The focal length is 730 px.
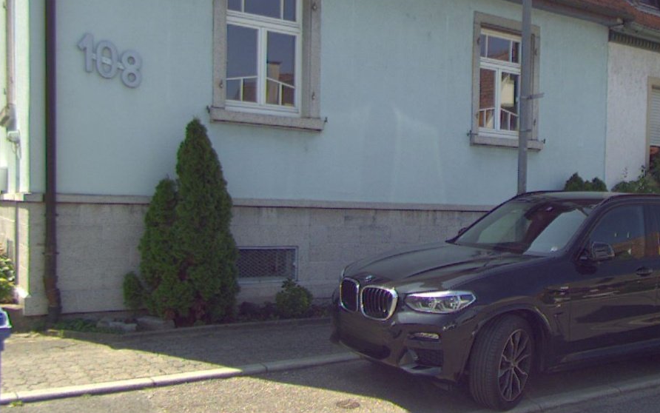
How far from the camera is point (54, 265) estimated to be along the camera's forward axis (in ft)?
26.6

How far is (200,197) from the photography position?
8099 millimetres

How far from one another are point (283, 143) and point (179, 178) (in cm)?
177

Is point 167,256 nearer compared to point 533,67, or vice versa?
point 167,256

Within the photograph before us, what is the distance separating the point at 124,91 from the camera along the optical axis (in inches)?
331

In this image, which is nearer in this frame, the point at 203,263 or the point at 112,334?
the point at 112,334

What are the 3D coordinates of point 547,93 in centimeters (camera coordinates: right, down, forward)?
(363, -180, 1188)

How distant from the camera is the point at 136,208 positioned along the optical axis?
8429mm

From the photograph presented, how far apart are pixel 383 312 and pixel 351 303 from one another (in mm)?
279

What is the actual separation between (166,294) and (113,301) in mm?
831

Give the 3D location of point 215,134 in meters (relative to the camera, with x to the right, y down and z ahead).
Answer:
(-1.35, -0.82, 8.98)

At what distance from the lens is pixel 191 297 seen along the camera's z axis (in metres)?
8.04

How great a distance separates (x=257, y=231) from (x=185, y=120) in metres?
1.74

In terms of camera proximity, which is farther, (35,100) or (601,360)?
(35,100)

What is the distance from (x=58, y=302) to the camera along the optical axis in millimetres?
8098

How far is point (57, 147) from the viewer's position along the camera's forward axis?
8.09m

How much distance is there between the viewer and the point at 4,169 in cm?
935

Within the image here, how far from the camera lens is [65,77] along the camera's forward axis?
8102mm

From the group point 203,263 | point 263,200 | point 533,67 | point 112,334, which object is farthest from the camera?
point 533,67

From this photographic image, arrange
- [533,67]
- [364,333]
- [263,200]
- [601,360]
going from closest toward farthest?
[364,333] < [601,360] < [263,200] < [533,67]

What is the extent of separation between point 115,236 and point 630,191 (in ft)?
27.8

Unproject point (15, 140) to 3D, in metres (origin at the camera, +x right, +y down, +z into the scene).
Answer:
(-3.30, -0.67, 8.19)

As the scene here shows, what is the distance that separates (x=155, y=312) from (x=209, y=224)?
1.06 m
